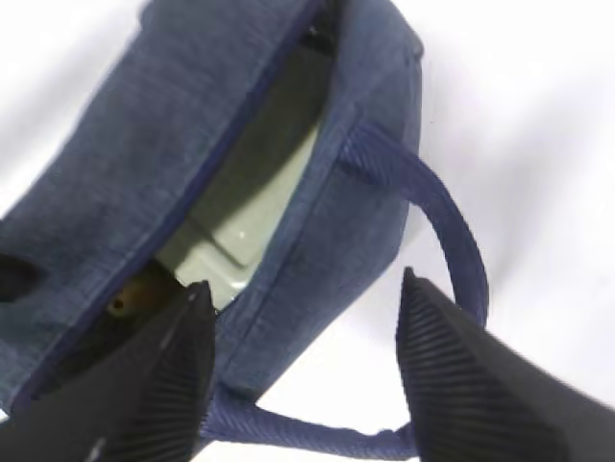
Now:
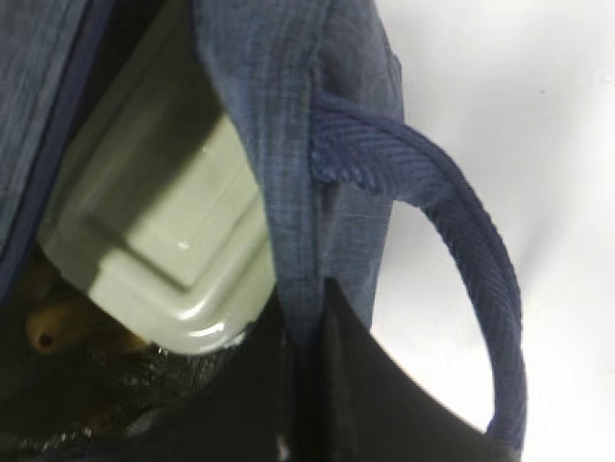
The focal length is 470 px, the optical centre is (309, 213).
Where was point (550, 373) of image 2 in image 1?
hidden
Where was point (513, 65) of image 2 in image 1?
[506, 149]
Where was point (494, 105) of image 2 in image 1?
[487, 177]
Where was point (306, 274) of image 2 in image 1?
moved
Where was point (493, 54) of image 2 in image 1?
[491, 138]
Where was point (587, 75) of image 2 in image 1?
[562, 164]
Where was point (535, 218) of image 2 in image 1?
[510, 270]
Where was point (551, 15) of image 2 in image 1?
[539, 115]
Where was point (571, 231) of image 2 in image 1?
[537, 284]
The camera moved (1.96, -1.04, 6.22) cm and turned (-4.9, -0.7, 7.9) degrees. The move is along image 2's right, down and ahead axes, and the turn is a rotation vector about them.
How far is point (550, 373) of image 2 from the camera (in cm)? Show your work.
In image 1: hidden, so can't triangulate
Depth ≈ 24.0 cm
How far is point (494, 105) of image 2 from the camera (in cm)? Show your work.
In image 1: (487, 177)
Lens distortion: small
With the camera's turn undone = (487, 177) rotated by (4.9, 0.7, -7.9) degrees = (486, 111)
Shift in x = 486 − 494 = -8 px, too small to triangulate
Depth ≈ 25.8 cm
